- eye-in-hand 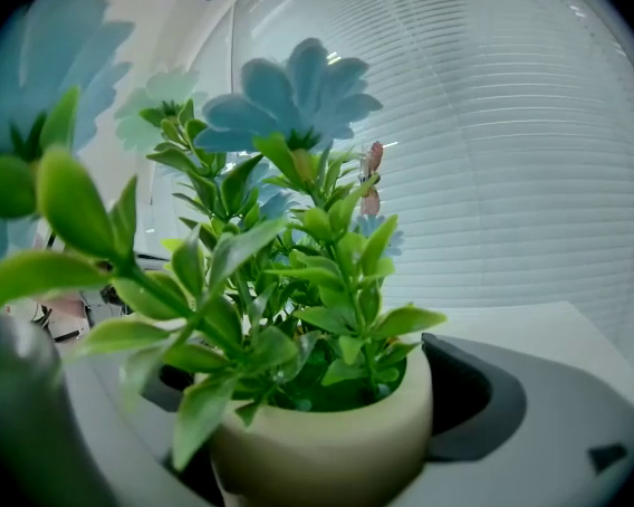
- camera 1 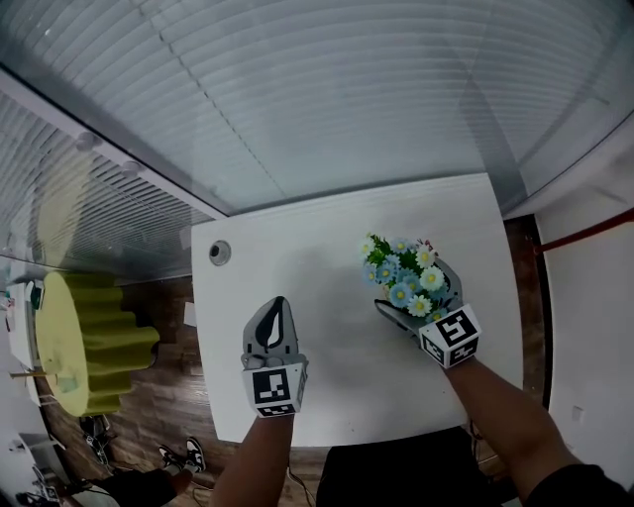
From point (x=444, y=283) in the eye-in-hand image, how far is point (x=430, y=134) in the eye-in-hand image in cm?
22.1
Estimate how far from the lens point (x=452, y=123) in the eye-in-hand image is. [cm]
15.9
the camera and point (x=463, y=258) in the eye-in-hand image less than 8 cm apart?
No.
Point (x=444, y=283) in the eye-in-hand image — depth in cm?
22.1
